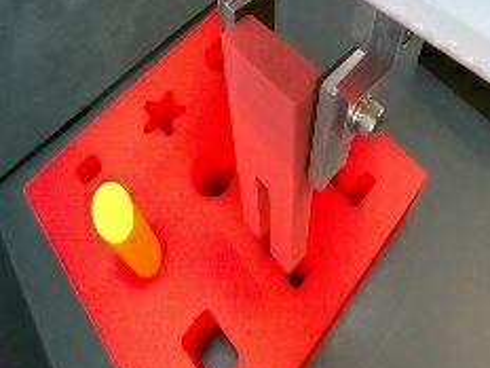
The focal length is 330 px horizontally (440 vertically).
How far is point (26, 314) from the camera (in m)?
0.275
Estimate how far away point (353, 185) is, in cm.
26.1
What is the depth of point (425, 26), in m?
0.068
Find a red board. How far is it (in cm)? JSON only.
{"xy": [214, 273], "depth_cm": 23.2}
